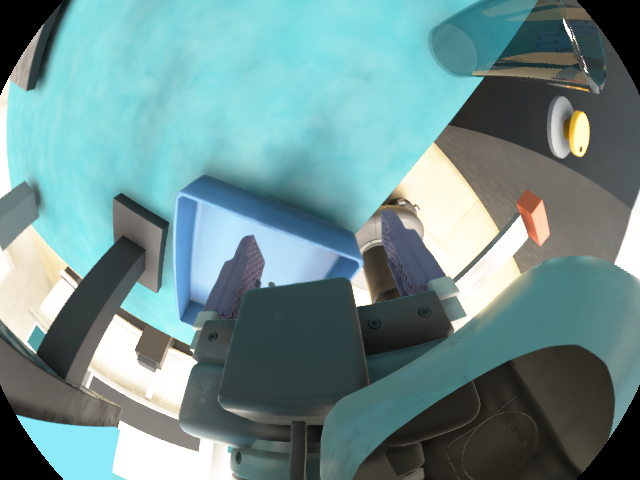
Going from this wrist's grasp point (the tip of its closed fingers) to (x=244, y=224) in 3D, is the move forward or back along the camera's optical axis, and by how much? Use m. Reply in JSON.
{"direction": "forward", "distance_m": 0.081}

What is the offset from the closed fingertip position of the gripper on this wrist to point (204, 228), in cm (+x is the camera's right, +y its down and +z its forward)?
(-14.5, -1.3, 8.1)

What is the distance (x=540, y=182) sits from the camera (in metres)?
0.302

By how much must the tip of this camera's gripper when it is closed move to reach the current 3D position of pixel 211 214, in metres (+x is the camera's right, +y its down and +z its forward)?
(-0.129, -0.029, 0.071)

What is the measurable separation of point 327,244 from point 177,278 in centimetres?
19.6

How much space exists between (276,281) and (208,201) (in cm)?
16.0

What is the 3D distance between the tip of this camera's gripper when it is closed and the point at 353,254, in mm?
63

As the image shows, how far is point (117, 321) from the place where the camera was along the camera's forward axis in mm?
1568

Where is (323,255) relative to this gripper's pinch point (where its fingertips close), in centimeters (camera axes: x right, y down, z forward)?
(0.5, 2.1, 11.0)

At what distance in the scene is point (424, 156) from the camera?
93.3 centimetres

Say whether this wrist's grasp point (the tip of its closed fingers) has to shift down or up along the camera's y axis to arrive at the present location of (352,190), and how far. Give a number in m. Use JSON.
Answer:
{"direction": "up", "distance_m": 0.053}

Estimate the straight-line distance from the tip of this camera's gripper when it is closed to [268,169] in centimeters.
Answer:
10.3

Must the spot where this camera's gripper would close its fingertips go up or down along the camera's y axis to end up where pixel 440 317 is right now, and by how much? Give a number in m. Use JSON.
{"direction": "down", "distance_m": 0.027}

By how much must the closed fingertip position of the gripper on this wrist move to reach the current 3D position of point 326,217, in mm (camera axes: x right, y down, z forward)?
(8, -25, 85)

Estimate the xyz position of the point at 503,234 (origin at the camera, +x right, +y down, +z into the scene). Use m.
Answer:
(0.269, -0.008, 0.228)

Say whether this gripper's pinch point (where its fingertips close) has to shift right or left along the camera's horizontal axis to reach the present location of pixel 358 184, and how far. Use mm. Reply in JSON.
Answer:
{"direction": "right", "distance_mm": 42}

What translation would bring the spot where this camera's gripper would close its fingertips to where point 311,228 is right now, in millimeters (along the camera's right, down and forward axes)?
(-8, -10, 54)

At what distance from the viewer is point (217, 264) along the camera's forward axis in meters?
0.273

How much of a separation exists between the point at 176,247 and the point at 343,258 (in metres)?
0.198

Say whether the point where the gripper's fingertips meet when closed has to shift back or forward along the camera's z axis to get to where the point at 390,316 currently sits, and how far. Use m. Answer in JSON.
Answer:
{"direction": "back", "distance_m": 0.093}
